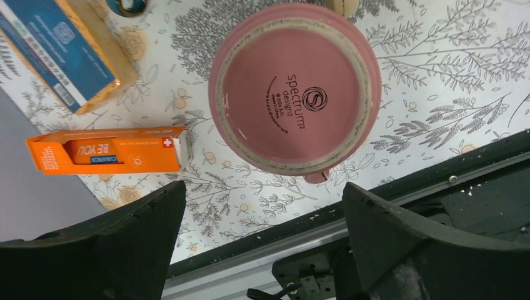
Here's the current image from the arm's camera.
Q: Tell me how wide the orange box is. Give it in metres.
A: 0.046 meters
Q: How far is the pink mug @ [295, 85] located from the orange box @ [144, 150] in metres?
A: 0.179 meters
Q: Which sits further from the lens, the pink mug or the orange box?
A: the orange box
